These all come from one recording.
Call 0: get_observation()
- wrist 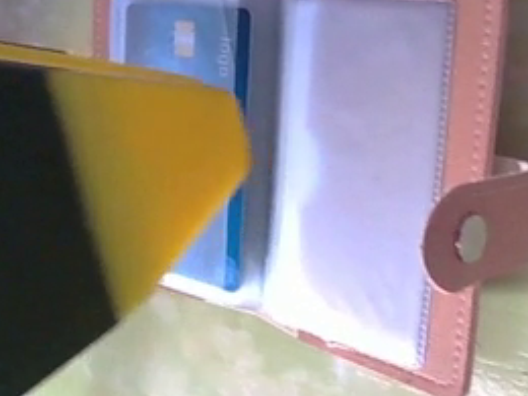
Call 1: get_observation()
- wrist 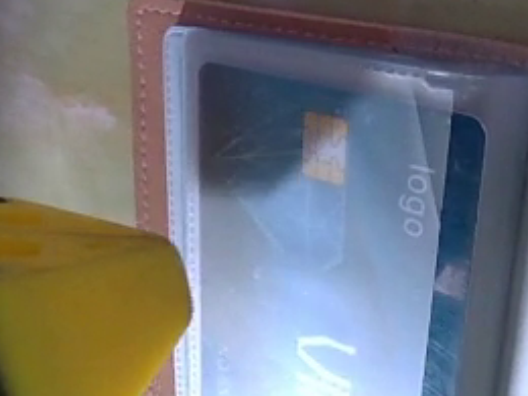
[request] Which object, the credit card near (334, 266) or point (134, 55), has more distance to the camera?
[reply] The more distant is point (134, 55).
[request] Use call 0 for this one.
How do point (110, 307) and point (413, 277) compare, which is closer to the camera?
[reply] Point (110, 307), I think.
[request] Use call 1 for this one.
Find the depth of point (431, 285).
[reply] 0.119 m or so.
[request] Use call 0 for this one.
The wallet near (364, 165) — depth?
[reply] Approximately 0.209 m.
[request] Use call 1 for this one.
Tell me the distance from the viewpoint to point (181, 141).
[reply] About 0.151 m.
